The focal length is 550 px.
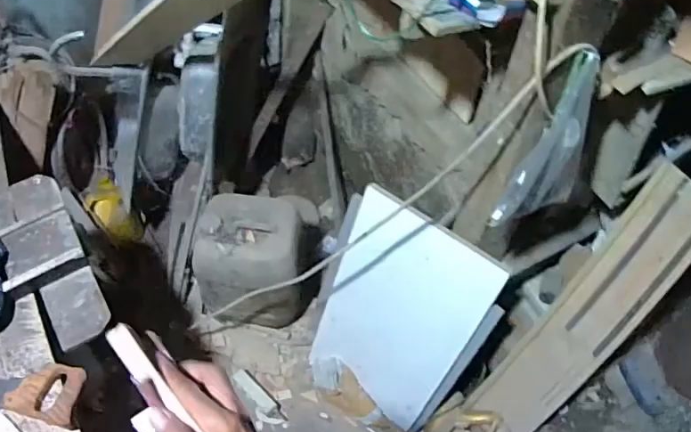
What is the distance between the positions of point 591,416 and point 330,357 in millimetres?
928

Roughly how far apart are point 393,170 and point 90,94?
1.070 metres

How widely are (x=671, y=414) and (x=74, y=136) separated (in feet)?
7.860

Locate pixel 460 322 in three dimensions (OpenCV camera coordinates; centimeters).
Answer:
(28.1, 26.1, 130.5)

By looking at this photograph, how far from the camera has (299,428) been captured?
1.597 metres

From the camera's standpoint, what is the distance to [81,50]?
86.96 inches

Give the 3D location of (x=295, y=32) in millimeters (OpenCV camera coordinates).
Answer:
(-160, -566, 1628)

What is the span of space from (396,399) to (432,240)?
22.27 inches

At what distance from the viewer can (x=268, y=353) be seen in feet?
5.668

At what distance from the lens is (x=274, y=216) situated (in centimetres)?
151.5

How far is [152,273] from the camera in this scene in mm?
1787

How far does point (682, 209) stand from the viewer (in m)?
1.149

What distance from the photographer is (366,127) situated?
1.621 meters

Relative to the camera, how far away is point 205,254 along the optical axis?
4.862 feet

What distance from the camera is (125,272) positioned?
1.710 metres

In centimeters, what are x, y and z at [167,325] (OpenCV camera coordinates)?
(-57.2, 34.4, 166.0)
